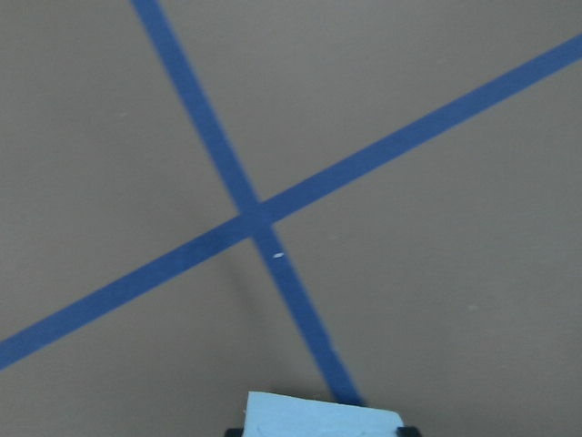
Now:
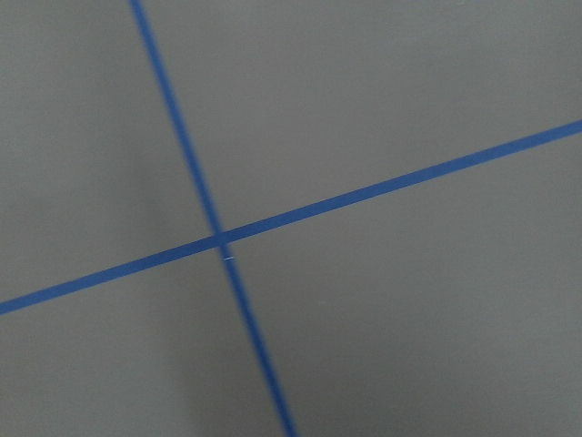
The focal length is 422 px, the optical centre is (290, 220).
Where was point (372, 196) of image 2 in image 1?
[470, 113]
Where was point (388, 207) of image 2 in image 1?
[504, 129]
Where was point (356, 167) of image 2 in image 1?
[429, 63]
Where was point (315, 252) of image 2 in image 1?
[385, 242]
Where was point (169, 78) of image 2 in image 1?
out of view
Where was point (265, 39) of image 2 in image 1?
out of view
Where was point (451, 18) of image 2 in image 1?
out of view
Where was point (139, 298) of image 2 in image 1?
[40, 412]
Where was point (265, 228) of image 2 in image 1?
[277, 213]
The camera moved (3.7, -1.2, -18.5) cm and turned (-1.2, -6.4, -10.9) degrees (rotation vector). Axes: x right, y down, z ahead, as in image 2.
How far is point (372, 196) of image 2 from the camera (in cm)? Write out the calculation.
Match in image 1: (470, 113)
Lens distortion: small
With the camera's turn undone = (470, 113) rotated by (1.2, 6.4, 10.9) degrees = (549, 140)
Shift in x = 549 - 372 = 177 px
Pixels from centre = 549 - 290 = 259 px
Depth = (focal length · move right - pixels from centre · move ahead) / shift = (422 · 3.7 - 259 · (-18.5)) / 177 = (1561.4 - (-4791.5)) / 177 = 6352.9 / 177 = 35.9 cm
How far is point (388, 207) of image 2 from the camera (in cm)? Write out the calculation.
Match in image 1: (504, 129)
Lens distortion: small
With the camera's turn undone = (504, 129) rotated by (1.2, 6.4, 10.9) degrees = (584, 163)
Shift in x = 584 - 388 = 196 px
Pixels from centre = 584 - 290 = 294 px
Depth = (focal length · move right - pixels from centre · move ahead) / shift = (422 · 3.7 - 294 · (-18.5)) / 196 = (1561.4 - (-5439)) / 196 = 7000.4 / 196 = 35.7 cm
